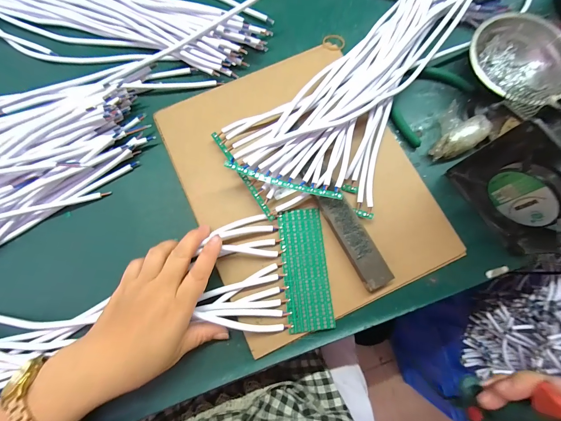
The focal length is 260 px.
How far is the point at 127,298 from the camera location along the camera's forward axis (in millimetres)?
235

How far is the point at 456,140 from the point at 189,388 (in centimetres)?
39.9

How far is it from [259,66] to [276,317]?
31.6cm

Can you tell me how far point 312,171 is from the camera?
0.285 meters

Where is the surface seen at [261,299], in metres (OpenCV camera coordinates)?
(-0.020, 0.094, 0.276)

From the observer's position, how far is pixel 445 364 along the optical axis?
695 millimetres

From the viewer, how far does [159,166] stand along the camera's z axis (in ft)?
1.071

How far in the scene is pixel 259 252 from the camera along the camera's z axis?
0.284 metres

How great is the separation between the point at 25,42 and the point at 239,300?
0.442 metres

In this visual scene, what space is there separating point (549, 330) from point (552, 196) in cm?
38.3

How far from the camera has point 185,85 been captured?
344 millimetres

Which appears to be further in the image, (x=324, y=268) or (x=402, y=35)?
(x=402, y=35)

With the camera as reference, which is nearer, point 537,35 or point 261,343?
point 261,343

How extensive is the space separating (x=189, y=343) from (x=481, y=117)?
1.336 feet

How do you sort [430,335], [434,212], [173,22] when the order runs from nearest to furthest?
[434,212]
[173,22]
[430,335]

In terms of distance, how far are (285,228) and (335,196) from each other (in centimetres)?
6.5

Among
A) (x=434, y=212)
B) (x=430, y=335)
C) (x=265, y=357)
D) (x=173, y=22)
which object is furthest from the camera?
(x=430, y=335)

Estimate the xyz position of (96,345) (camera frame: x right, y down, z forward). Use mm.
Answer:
(-153, 112, 219)

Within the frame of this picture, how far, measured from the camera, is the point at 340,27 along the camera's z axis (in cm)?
36.9

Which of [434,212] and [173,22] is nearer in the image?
[434,212]

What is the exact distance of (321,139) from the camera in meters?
0.291

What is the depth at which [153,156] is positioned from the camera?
32.2 cm

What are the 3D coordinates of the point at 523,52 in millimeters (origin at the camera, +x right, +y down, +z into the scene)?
(326, -212, 348)
